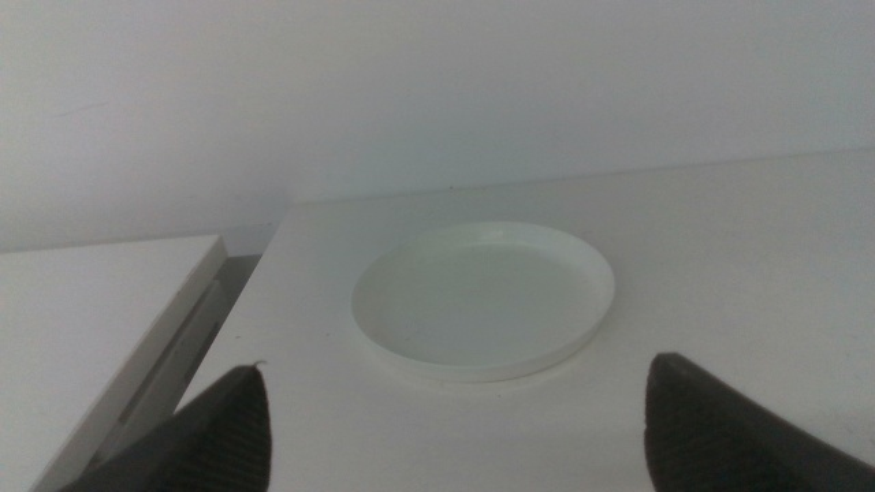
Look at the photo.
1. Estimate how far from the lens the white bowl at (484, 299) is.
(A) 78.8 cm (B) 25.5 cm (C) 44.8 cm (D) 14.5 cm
C
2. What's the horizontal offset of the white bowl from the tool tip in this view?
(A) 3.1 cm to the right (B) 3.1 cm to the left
A
